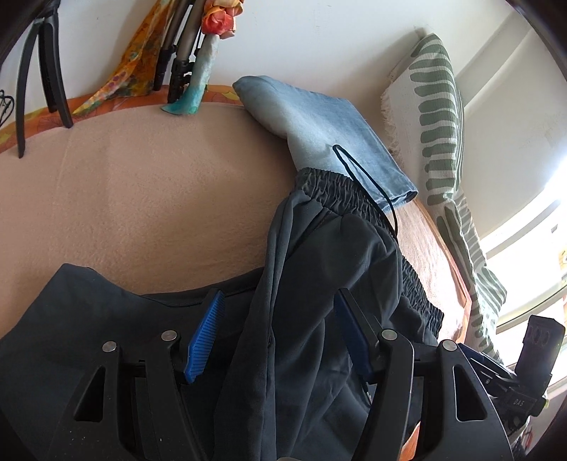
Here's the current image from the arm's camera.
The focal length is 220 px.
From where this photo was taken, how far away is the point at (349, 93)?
Looks like 52.1 cm.
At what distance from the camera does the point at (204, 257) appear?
It's about 15.7 cm away.
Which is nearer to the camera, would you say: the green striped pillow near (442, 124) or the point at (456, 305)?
The point at (456, 305), by the look of it.
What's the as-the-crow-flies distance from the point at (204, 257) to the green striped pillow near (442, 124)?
The distance is about 62.8 cm.
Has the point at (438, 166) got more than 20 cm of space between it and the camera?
Yes
